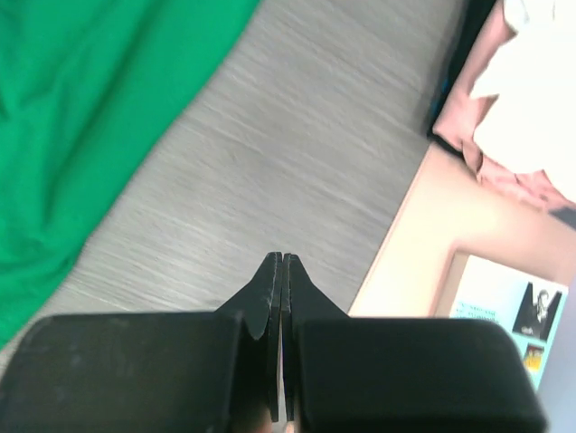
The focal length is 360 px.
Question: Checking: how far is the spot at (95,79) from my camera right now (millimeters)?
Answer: 263 mm

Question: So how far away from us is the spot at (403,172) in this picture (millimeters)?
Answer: 353 mm

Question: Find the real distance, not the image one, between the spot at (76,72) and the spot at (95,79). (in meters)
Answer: 0.013 m

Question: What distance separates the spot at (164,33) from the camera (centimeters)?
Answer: 27.4 cm

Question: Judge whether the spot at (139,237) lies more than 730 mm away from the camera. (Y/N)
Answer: N

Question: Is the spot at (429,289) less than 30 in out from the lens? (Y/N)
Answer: Y

